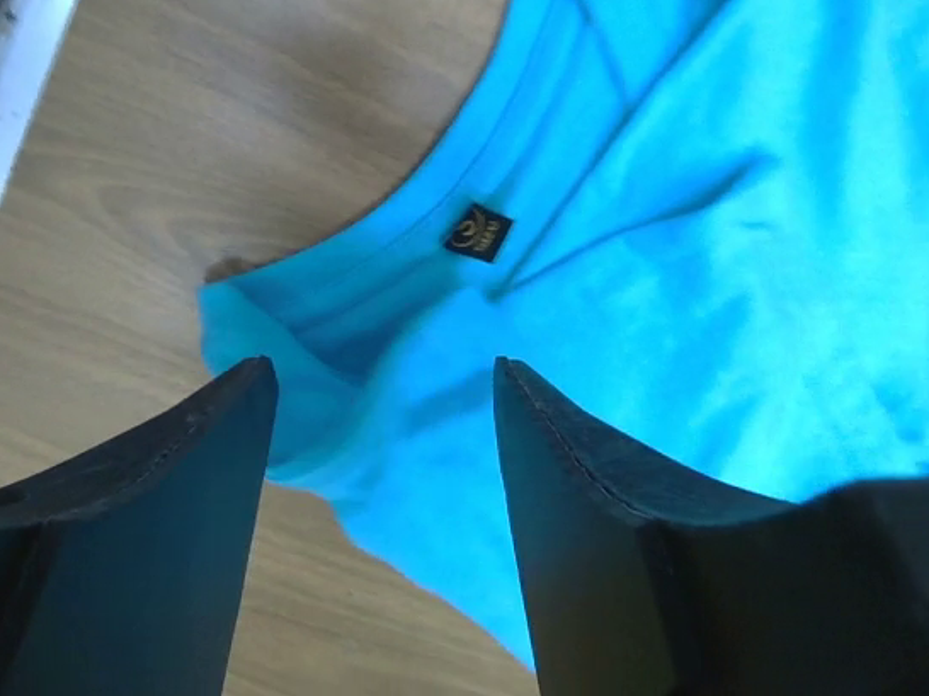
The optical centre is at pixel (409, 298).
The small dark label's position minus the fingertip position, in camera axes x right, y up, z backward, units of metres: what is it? (0.027, 0.035, -0.054)
